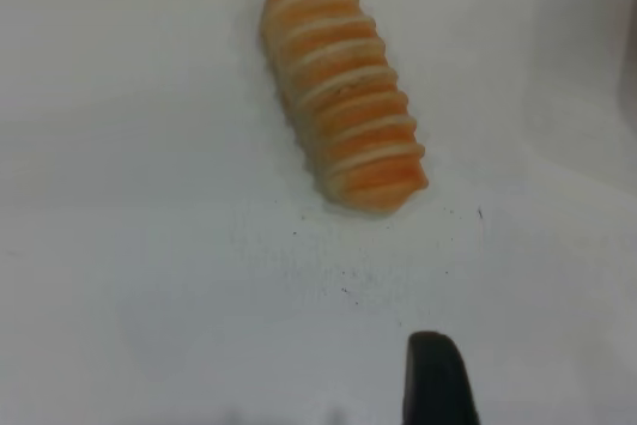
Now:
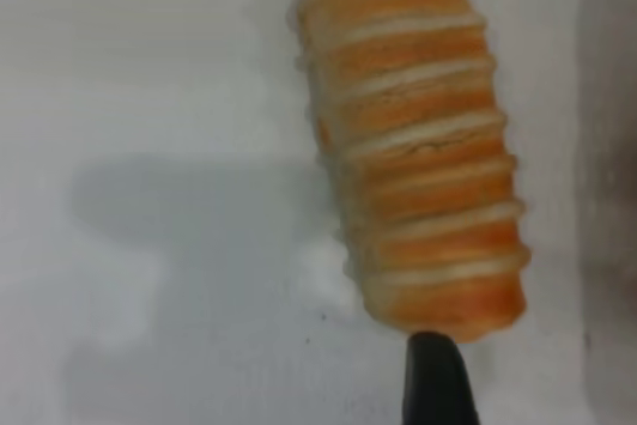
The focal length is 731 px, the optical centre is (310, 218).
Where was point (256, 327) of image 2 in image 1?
[259, 227]
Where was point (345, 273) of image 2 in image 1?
[313, 189]
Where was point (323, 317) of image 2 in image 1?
[303, 217]
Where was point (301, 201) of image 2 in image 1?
[278, 148]
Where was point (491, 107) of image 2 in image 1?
[384, 64]
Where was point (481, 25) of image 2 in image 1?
[371, 22]
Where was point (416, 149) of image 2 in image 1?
[340, 89]
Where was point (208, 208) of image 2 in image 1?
[219, 158]
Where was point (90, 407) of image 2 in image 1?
[157, 287]
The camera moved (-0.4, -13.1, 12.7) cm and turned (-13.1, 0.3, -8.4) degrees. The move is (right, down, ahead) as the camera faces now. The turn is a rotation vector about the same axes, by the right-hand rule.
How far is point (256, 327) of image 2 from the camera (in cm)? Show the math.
In image 1: (259, 227)
Lens distortion: small
Without the rotation = (259, 227) rotated by (13.1, -0.3, 8.4) degrees = (266, 50)
Disparity in y = 50 − 327 = -277 px
Pixels from centre = 50 − 218 = -168 px
Depth = (focal length × move down − pixels from centre × move ahead) / disparity = (731 × (-13.1) − (-168) × 12.7) / (-277) = (-9576.1 − (-2133.6)) / (-277) = -7442.5 / (-277) = 26.9 cm
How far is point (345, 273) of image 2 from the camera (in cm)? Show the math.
In image 1: (313, 189)
Lens distortion: small
Without the rotation = (313, 189) rotated by (13.1, -0.3, 8.4) degrees = (326, 18)
Disparity in y = 18 − 273 = -255 px
Pixels from centre = 18 − 218 = -200 px
Depth = (focal length × move down − pixels from centre × move ahead) / disparity = (731 × (-13.1) − (-200) × 12.7) / (-255) = (-9576.1 − (-2540)) / (-255) = -7036.1 / (-255) = 27.6 cm
